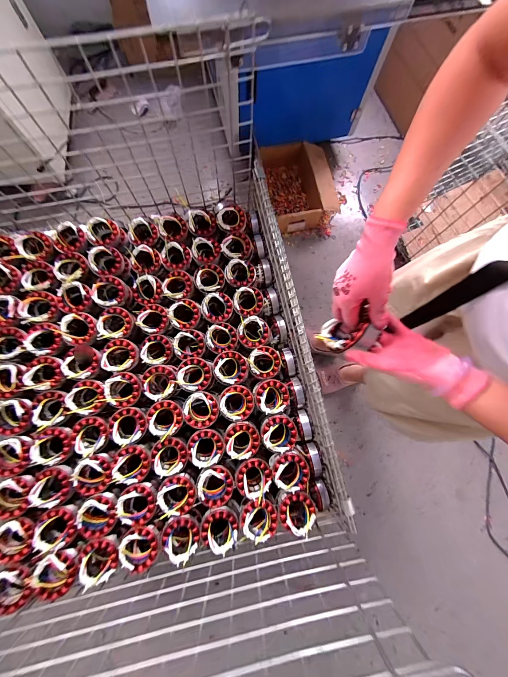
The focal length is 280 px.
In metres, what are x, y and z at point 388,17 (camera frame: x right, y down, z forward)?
(0.269, -0.641, 0.549)

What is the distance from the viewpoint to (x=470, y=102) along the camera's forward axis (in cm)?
28.0

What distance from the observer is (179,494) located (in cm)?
73.3

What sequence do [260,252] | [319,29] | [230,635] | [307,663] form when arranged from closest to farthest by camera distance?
[307,663], [230,635], [319,29], [260,252]

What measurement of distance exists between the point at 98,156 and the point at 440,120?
689 mm

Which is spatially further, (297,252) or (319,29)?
(297,252)

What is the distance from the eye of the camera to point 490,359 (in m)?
0.397

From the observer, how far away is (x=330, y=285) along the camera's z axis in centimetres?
121.9

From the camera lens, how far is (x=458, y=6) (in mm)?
573

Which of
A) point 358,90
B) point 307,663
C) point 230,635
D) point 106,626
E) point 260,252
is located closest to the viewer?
point 307,663

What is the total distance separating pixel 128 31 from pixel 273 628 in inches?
37.26

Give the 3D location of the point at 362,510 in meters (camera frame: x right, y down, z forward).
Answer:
(0.406, 0.644, 1.075)

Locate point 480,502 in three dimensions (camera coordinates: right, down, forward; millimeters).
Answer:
(863, 621, 1091)

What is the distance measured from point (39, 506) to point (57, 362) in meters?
0.322

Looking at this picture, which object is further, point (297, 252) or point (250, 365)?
point (297, 252)

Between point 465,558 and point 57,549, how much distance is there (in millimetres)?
1312

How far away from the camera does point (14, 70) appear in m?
0.461

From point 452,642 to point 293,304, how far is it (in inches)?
49.25

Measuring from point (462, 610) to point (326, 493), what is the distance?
828 mm

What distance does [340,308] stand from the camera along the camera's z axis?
1.361ft

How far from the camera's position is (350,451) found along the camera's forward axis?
3.676ft

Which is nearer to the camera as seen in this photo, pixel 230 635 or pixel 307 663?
pixel 307 663

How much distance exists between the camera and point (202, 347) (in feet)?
2.526
